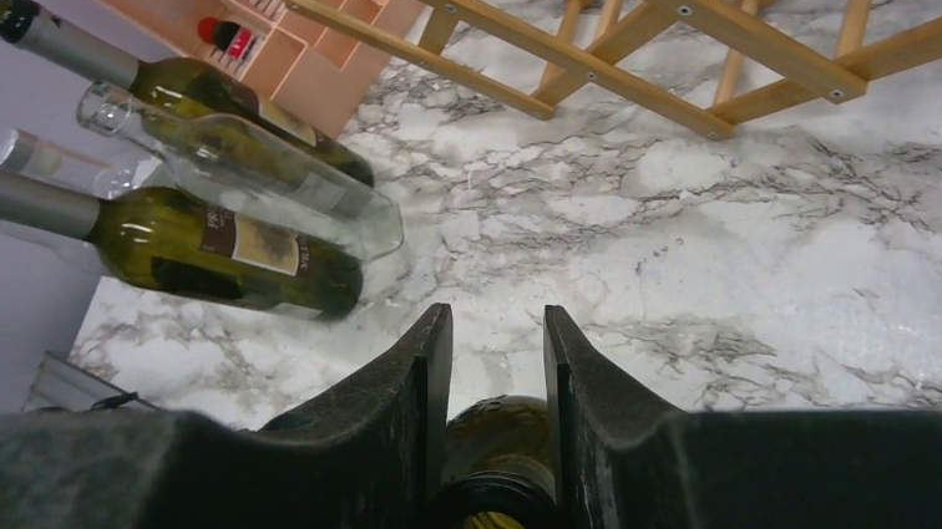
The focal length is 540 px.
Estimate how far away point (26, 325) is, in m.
0.69
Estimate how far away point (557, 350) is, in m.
0.11
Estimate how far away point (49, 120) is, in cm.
67.7
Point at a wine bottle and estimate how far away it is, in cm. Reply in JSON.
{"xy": [226, 158], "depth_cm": 36.9}
